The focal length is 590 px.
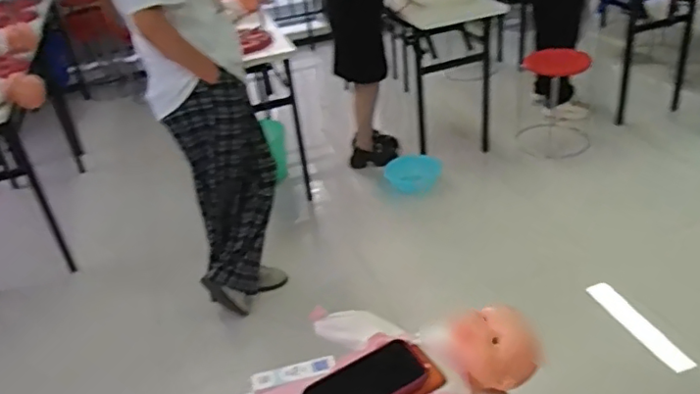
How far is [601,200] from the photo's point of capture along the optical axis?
239.0 centimetres

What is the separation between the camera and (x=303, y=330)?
216.5 centimetres

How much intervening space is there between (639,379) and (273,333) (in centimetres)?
153.0

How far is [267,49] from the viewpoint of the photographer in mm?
2352

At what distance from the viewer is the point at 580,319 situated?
251.5 centimetres

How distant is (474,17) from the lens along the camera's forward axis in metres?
2.649

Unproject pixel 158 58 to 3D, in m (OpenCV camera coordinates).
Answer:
(-0.543, -0.393, 1.700)

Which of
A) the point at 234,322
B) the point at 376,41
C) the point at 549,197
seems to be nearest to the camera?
the point at 234,322

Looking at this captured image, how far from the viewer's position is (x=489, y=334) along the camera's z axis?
793 millimetres

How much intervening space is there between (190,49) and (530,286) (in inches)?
65.92

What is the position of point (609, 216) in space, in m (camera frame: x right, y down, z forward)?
(1.063, 0.079, 2.406)

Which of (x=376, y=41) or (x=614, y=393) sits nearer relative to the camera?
(x=614, y=393)

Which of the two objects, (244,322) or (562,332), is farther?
(562,332)

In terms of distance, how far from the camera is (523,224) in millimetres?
2428

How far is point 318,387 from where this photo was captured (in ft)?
2.552

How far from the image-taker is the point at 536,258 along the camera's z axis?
246.4cm

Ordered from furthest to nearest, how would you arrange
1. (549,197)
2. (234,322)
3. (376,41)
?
1. (376,41)
2. (549,197)
3. (234,322)

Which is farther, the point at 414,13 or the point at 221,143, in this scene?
the point at 414,13

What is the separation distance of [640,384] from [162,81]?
2192 mm

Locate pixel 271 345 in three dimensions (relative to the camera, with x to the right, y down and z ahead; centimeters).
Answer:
(-28.3, 53.7, 214.0)

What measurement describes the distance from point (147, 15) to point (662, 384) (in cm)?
237.3

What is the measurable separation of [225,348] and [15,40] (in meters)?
1.569

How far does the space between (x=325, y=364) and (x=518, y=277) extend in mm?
1765
